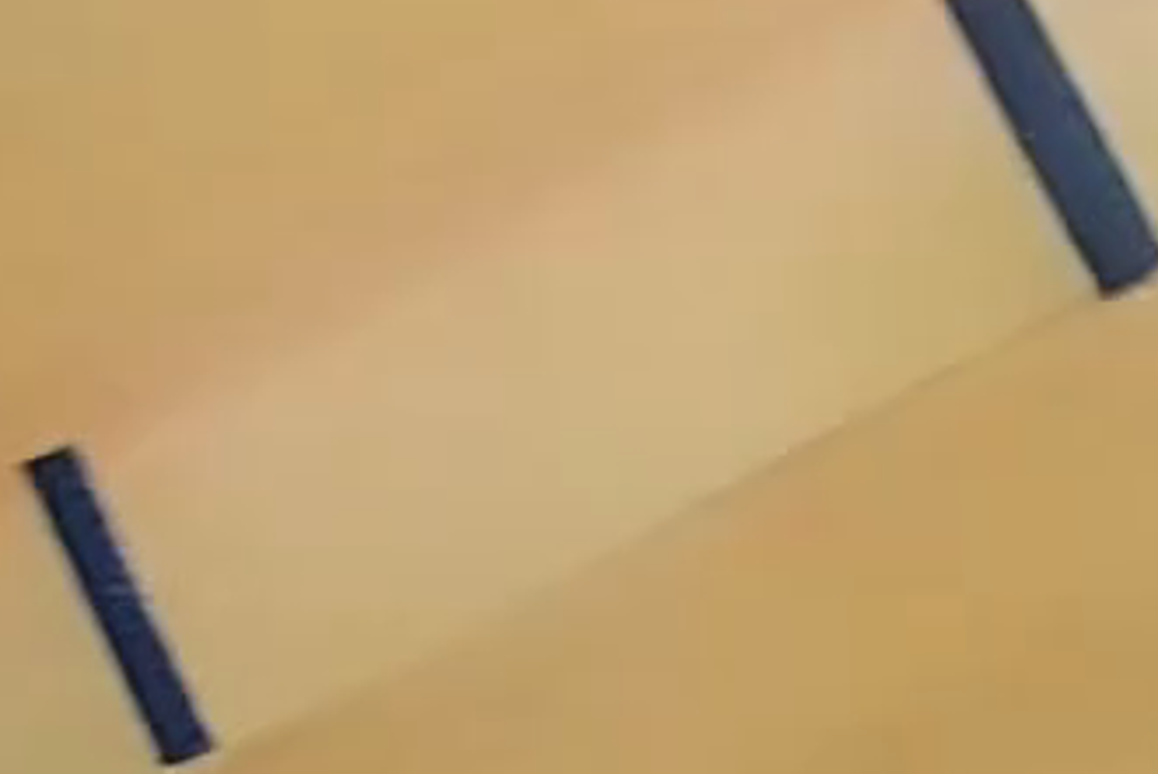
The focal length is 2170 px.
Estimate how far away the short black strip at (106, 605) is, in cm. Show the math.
Edge pixels: (48, 451), (192, 763)
Real size: about 4.8 cm
Size in the image = sqrt((192 - 48)^2 + (763 - 451)^2) = 344 px
Distance = focal length * real size / size in the image = 2170 * 4.8 / 344 = 30.3 cm
